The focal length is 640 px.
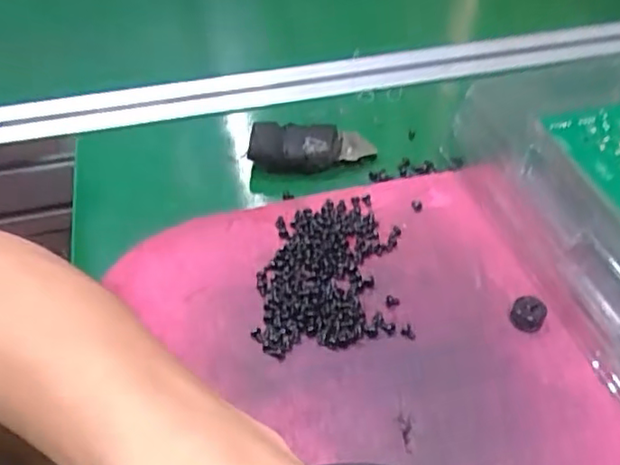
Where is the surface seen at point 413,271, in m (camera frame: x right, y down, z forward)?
(0.050, 0.019, 0.309)

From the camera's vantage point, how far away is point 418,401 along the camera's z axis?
10.25 inches

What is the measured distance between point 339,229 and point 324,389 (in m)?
0.086

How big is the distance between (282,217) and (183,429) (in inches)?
6.74

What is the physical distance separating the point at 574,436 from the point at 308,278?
129 millimetres

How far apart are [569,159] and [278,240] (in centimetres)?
14.4

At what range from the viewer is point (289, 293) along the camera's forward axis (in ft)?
0.961

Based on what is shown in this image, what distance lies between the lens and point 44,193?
0.432 m

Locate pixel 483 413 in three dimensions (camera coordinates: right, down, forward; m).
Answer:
(0.070, 0.073, 0.257)

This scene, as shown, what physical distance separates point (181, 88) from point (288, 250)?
187mm

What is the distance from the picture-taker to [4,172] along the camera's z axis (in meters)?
0.417

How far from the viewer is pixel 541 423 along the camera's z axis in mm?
255

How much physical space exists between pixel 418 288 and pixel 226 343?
3.65 inches

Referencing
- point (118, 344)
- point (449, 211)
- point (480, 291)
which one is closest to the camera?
point (118, 344)

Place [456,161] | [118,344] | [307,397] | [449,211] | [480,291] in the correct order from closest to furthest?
[118,344], [307,397], [480,291], [449,211], [456,161]

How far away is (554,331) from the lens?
283mm

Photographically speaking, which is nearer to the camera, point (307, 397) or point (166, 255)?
point (307, 397)

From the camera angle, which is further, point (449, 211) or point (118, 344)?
point (449, 211)

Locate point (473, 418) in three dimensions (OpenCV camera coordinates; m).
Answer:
(0.066, 0.075, 0.256)

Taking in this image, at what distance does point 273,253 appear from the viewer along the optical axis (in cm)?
31.4

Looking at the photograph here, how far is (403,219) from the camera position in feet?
1.079

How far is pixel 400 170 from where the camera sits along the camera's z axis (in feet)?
1.194

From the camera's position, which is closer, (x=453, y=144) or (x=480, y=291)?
(x=480, y=291)
